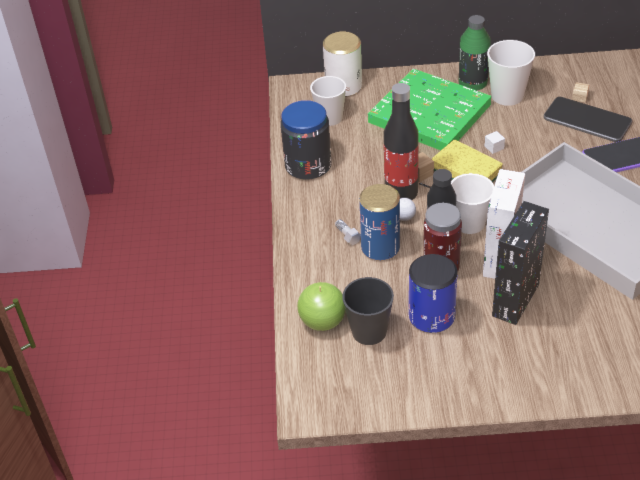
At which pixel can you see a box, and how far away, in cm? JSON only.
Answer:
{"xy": [436, 108], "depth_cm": 203.3}

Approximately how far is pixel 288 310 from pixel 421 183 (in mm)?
371

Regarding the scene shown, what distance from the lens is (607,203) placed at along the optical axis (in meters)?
1.853

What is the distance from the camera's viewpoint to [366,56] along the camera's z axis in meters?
2.356

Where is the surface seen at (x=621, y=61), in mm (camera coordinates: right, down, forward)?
(610, -361, 2144)

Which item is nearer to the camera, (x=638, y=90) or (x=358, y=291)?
(x=358, y=291)

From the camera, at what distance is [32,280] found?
9.821 feet

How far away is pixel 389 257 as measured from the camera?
1.784m

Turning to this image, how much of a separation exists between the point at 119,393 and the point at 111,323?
24.1 centimetres

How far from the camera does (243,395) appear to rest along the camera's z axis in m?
2.669

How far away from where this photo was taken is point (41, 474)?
2269 millimetres

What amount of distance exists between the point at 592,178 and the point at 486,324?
0.398 m

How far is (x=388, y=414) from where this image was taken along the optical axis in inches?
61.76

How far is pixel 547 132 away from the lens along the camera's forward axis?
6.566 ft

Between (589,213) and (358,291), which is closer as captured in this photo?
(358,291)

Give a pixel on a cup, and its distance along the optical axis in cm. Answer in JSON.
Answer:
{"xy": [368, 302], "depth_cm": 167.7}

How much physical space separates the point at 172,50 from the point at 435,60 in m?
1.606

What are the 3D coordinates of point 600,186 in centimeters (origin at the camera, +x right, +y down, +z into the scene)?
(49.9, -9.5, 188.4)

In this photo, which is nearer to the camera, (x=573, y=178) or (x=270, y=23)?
(x=573, y=178)
